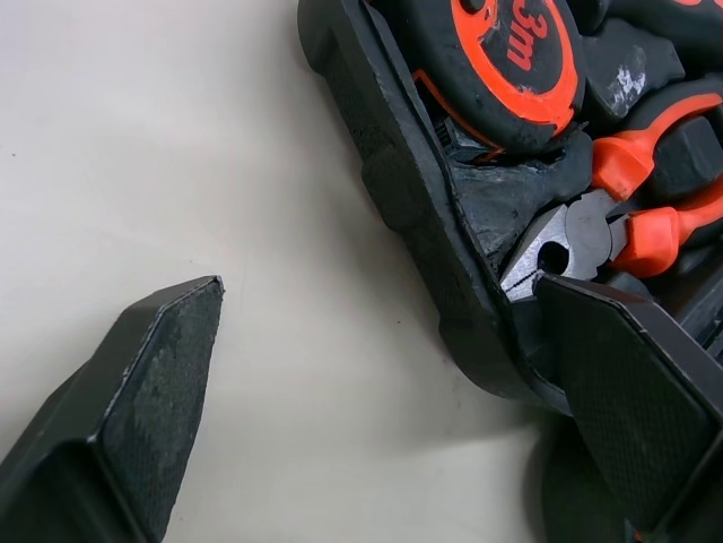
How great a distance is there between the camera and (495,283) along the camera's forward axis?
99mm

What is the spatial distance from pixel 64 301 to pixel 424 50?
9.7 cm

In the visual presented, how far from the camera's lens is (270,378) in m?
0.10

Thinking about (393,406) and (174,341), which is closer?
(174,341)

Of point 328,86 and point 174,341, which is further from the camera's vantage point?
point 328,86

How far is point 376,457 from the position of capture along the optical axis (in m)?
0.11

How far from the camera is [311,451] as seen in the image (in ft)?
0.35

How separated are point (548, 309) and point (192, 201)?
0.08m

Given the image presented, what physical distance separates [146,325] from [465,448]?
9.1cm

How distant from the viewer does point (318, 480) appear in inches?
4.21

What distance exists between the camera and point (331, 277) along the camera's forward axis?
0.368ft

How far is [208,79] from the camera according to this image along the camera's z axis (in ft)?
0.36

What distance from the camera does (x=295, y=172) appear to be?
11.2 cm

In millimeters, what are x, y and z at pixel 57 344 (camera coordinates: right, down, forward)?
(-64, 16, 92)

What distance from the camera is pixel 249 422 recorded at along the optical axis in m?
0.10

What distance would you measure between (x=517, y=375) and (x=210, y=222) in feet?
0.26

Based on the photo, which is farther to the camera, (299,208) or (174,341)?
(299,208)

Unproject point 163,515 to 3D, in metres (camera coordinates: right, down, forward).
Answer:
(-0.032, 0.039, 0.070)

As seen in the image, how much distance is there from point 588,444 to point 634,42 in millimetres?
140

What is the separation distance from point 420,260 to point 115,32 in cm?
9.2

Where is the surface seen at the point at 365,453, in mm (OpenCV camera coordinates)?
(1, 46, 112)
